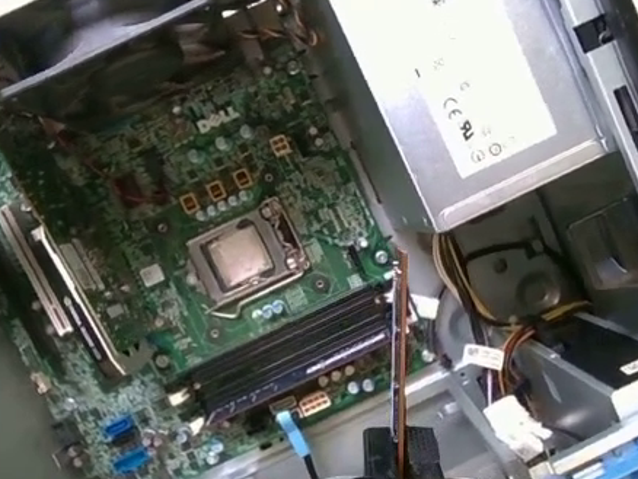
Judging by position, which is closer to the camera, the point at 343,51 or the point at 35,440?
the point at 343,51

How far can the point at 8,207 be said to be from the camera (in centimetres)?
36.2

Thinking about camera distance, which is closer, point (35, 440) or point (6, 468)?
point (6, 468)

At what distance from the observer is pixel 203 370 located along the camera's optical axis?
371 millimetres

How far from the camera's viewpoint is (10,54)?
0.771ft

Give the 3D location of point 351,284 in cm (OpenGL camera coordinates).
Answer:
(2.2, -3.0, -37.4)

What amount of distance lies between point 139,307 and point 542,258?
264 millimetres

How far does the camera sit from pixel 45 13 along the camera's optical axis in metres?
0.225

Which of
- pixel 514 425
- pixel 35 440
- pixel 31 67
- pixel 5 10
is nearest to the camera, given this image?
pixel 5 10

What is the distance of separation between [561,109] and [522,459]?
0.491 feet

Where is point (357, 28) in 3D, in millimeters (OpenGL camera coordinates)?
(15, 81, -227)

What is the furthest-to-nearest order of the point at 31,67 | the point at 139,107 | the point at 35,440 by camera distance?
the point at 35,440 → the point at 139,107 → the point at 31,67

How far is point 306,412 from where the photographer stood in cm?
36.5

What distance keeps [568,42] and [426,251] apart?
180 mm

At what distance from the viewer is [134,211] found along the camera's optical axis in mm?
374

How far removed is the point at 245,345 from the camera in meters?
0.370

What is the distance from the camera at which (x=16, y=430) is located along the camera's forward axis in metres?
0.343

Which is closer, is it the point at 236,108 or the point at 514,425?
the point at 514,425

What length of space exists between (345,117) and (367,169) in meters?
0.036

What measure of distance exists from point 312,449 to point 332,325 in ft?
0.314

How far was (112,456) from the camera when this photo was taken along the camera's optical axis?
0.379 m

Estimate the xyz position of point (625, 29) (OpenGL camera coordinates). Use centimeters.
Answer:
(11.5, 7.9, -21.3)

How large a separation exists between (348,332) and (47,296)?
0.188 meters
